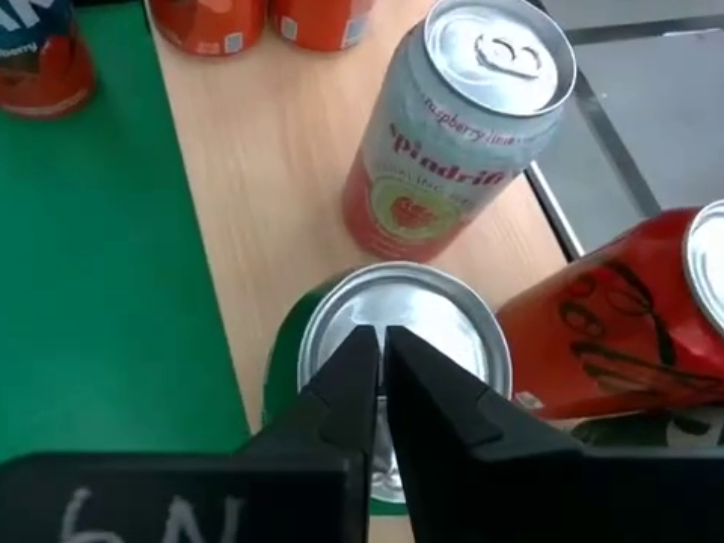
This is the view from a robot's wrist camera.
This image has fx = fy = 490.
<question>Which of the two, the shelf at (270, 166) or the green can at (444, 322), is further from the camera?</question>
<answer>the shelf</answer>
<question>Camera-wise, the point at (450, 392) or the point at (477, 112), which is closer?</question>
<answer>the point at (450, 392)</answer>
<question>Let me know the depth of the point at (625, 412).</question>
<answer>~20.5 centimeters</answer>
